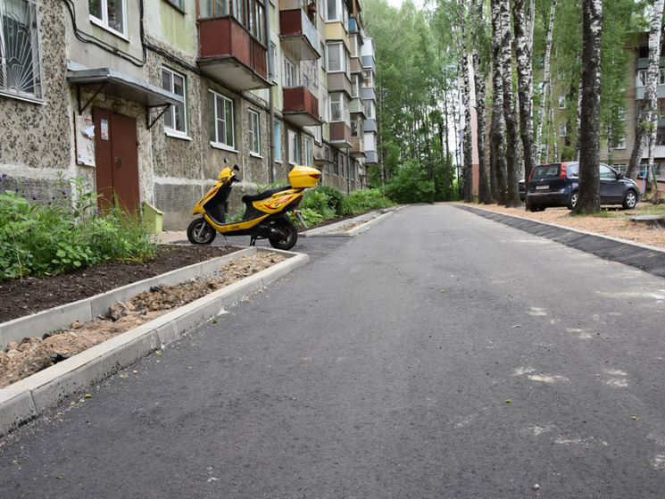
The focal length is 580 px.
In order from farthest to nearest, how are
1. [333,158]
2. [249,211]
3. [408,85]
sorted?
[408,85] > [333,158] > [249,211]

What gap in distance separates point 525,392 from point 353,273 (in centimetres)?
464

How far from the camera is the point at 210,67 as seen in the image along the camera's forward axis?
54.8 ft

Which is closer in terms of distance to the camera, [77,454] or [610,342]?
[77,454]

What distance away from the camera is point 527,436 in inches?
102

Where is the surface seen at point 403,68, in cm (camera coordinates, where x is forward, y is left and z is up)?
(5593, -694, 1763)

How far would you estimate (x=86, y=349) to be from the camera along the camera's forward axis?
3812 mm

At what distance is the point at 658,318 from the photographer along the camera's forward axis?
4.63 metres

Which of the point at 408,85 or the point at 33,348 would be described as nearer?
the point at 33,348

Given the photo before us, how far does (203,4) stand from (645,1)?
3384 cm

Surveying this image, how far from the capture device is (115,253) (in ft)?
21.3

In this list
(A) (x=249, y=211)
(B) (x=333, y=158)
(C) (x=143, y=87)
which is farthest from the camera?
(B) (x=333, y=158)

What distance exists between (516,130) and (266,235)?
17.9m

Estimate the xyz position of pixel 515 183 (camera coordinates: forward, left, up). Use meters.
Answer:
(24.71, -7.86, 2.84)

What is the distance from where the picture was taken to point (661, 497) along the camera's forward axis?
205 cm

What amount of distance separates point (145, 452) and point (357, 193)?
92.1 feet

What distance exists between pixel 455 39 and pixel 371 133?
11452 mm

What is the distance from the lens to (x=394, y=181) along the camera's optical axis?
201 feet

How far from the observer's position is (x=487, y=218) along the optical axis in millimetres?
21339

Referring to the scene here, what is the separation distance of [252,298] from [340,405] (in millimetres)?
3220

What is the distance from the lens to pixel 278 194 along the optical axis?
9.52 metres

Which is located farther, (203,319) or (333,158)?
(333,158)

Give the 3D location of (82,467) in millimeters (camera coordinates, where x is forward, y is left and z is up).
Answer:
(2393, 1040, -906)
